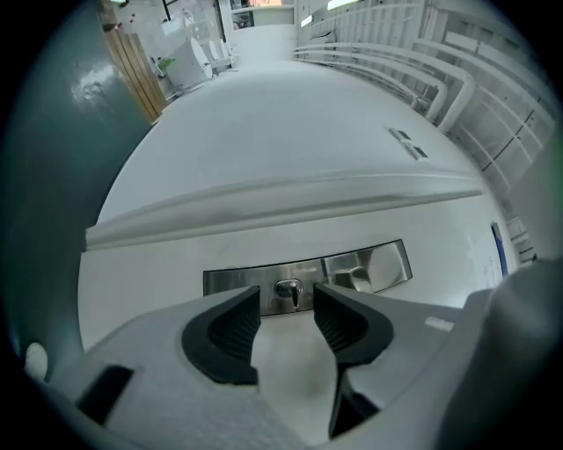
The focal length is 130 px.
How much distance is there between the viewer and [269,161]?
283 mm

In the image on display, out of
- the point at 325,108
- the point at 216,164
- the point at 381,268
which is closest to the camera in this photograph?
the point at 381,268

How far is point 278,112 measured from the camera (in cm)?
42.4

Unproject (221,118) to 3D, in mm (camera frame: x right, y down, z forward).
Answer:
(-255, -434, 431)

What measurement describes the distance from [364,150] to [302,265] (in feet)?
1.146

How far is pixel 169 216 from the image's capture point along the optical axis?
22.4 cm

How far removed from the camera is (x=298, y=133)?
0.343m

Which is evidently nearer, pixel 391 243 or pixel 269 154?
pixel 391 243

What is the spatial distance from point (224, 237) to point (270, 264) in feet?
0.275

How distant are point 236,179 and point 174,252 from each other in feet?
0.595

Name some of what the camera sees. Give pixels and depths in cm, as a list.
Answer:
- steel lock plate (237, 282): 16.2 cm
- small key (288, 289): 15.3 cm

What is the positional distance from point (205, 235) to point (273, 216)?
0.382 feet

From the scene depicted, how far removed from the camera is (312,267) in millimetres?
163

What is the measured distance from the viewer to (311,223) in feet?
0.651

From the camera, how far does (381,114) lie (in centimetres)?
44.6

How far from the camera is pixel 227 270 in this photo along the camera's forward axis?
17.2 centimetres

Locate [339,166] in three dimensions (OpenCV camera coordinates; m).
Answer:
(0.125, -0.126, 0.266)

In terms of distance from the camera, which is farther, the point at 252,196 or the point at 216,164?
the point at 216,164
